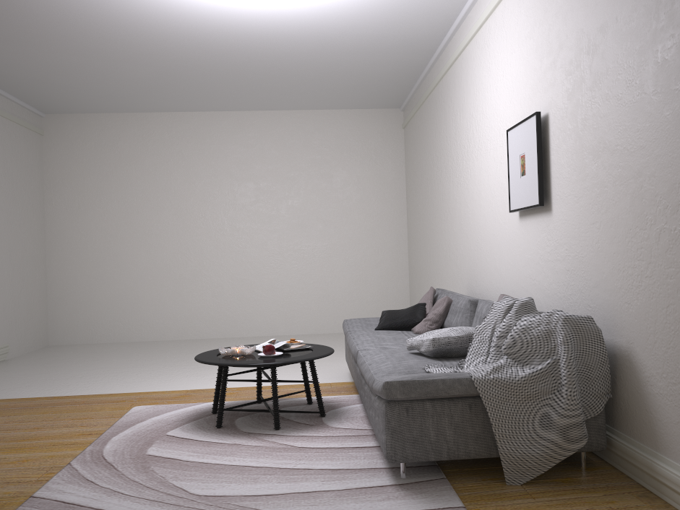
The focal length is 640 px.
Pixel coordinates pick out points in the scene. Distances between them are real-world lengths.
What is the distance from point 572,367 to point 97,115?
26.1 ft

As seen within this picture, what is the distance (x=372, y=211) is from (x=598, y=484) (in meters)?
6.60

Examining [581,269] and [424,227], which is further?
[424,227]

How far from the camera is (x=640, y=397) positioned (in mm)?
2873

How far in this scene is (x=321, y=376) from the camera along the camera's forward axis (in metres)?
5.86

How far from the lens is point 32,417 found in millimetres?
4639

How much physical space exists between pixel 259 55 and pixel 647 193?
4831mm

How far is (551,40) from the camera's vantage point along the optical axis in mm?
3750

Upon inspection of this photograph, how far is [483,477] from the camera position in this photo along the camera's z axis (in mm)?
3039

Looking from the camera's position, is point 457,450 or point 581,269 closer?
point 457,450

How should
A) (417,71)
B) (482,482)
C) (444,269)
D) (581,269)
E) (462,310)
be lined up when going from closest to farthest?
(482,482) < (581,269) < (462,310) < (444,269) < (417,71)

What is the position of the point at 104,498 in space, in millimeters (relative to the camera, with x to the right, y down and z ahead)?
(-1076, 1111, 2954)

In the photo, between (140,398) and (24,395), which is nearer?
(140,398)

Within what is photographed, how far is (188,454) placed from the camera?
11.7ft

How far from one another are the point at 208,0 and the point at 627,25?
3.50 meters

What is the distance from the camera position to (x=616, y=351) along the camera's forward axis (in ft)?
10.1

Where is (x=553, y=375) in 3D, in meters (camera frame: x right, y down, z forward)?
(1.00, 0.56, 2.98)

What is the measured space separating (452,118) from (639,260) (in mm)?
3732

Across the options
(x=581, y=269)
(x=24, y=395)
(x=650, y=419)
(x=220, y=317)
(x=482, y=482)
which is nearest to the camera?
(x=650, y=419)

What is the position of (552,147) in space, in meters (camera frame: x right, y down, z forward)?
(1.27, -0.64, 3.80)

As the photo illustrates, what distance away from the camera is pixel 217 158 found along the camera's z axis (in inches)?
359

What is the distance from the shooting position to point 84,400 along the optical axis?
17.0 ft

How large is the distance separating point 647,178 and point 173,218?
732 cm
